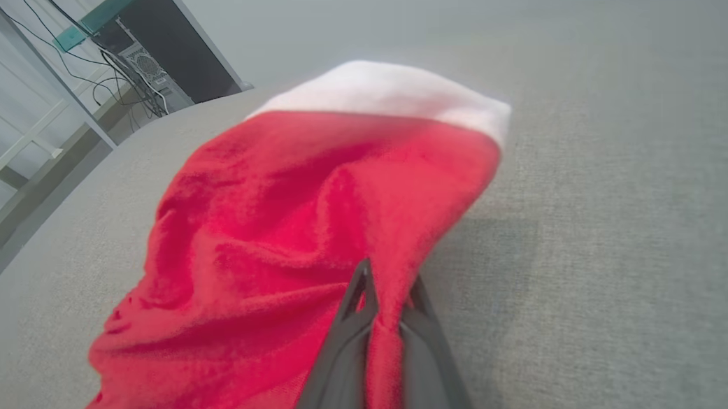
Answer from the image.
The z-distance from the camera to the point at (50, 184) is 1382 mm.
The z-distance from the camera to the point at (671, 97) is 167 mm.
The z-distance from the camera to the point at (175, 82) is 1178 mm.
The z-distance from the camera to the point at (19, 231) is 1295 mm.
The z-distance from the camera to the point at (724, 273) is 110 mm.
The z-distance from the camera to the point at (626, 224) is 135 mm.
